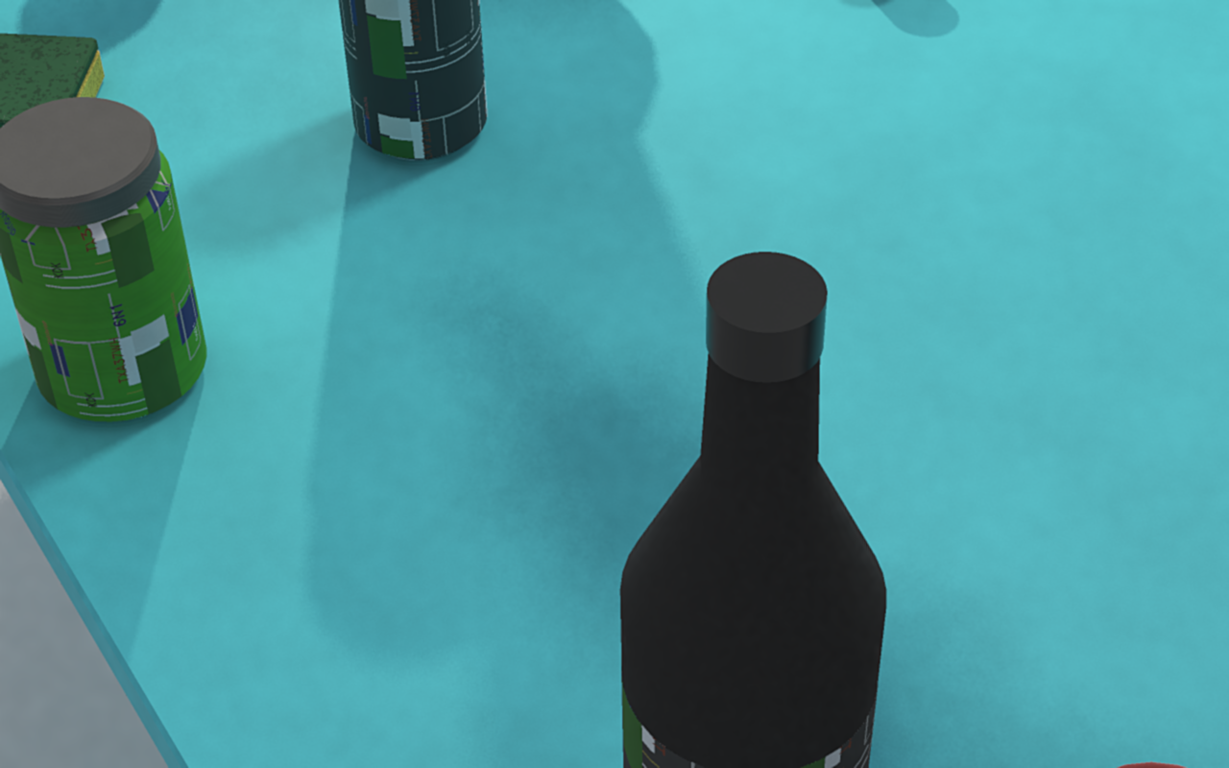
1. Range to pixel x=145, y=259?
~87.9 cm.
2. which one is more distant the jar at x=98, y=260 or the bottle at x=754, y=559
The jar.
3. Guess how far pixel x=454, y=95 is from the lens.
~103.3 cm.
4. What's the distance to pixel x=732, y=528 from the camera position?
~57.8 cm.
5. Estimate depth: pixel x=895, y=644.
~84.3 cm.
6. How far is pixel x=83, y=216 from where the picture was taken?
~85.2 cm.
